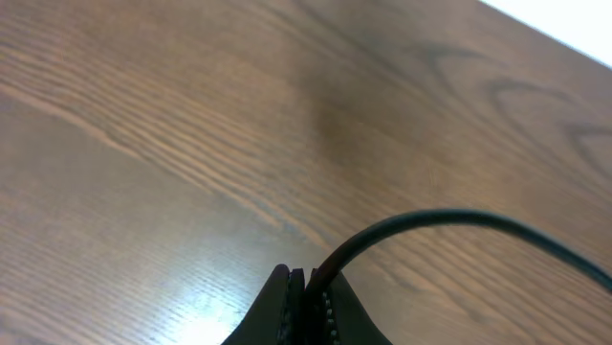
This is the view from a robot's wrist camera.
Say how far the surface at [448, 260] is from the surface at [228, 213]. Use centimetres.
About 24.3 centimeters
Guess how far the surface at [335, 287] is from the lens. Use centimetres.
About 7.7 centimeters
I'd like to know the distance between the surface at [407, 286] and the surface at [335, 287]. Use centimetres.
About 28.9 centimeters
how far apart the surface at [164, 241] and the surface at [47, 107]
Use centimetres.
About 18.8 centimeters
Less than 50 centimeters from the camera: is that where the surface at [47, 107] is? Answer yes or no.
Yes
